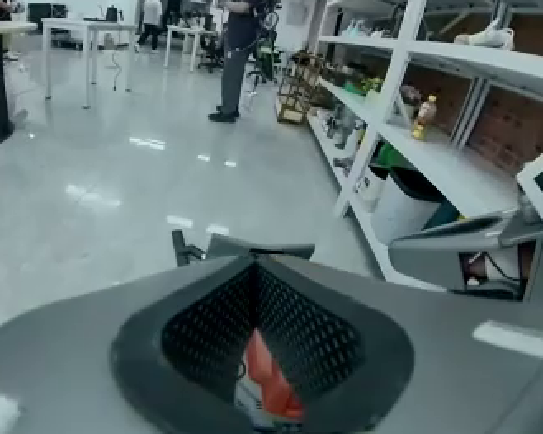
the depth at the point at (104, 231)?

Maybe 0.97m.

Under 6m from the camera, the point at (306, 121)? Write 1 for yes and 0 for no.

1

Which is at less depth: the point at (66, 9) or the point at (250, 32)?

The closer one is the point at (250, 32).

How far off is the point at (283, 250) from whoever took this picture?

Depth: 0.63m.

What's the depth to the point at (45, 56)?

The point at (45, 56) sits about 1.40m away.

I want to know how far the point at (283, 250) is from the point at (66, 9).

Just about 6.56m.

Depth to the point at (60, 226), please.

Roughly 0.90m.

